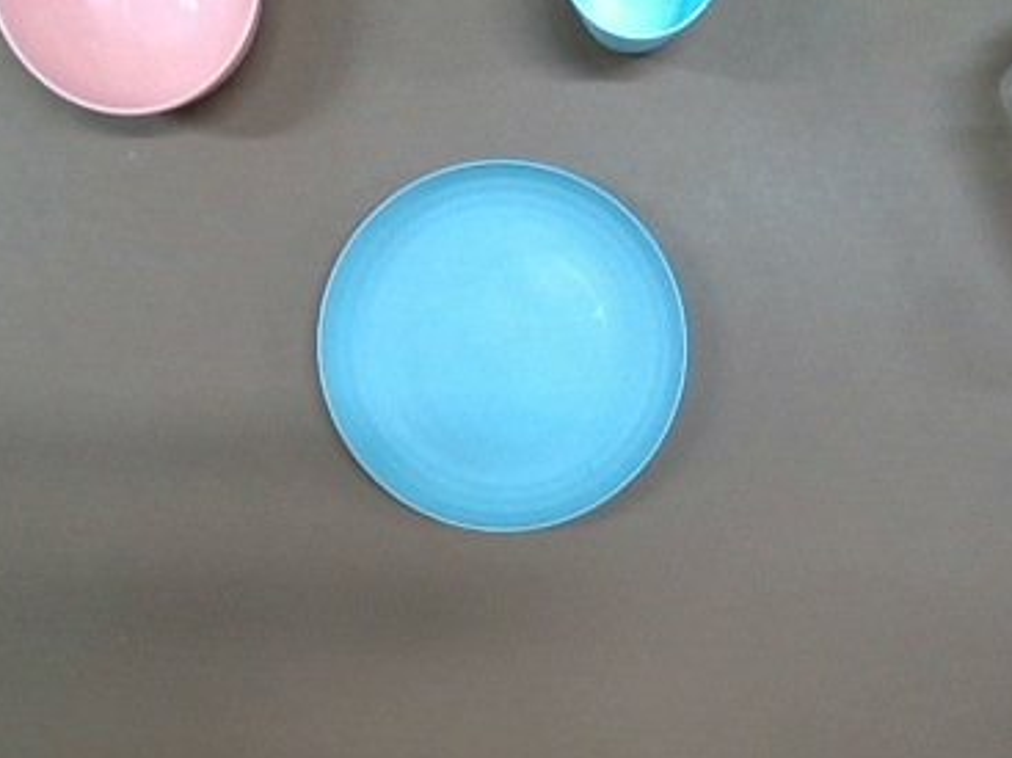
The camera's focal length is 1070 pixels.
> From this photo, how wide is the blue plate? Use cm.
My estimate is 20.3 cm.
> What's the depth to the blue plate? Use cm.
The camera is 59.7 cm from the blue plate.
